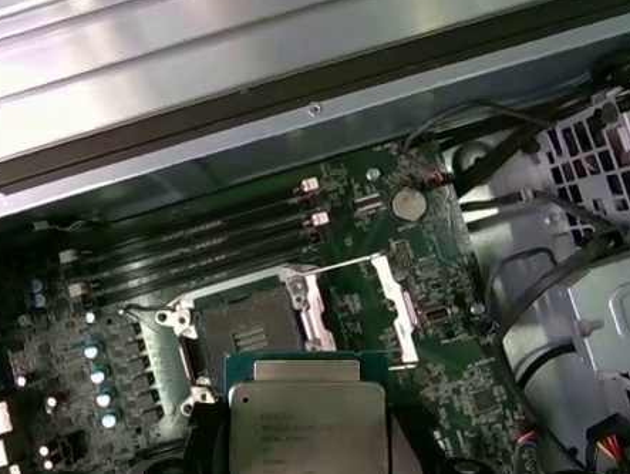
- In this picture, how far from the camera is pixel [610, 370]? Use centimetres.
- Approx. 26.5 centimetres.
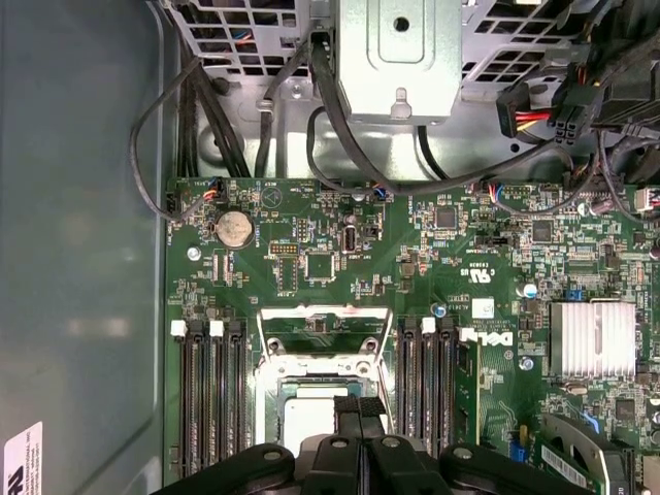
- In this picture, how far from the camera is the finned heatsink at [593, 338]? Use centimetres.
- Approx. 23.1 centimetres.
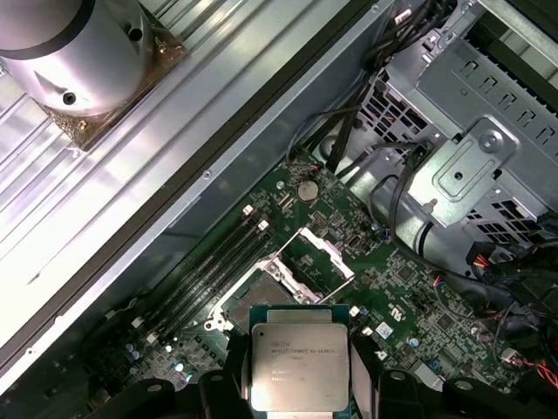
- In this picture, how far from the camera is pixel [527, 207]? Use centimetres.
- Approx. 25.5 centimetres.
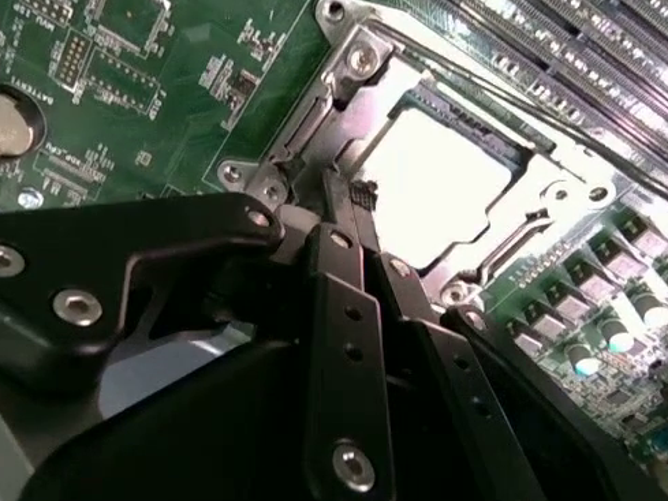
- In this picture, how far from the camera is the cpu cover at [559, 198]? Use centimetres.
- Approx. 16.1 centimetres.
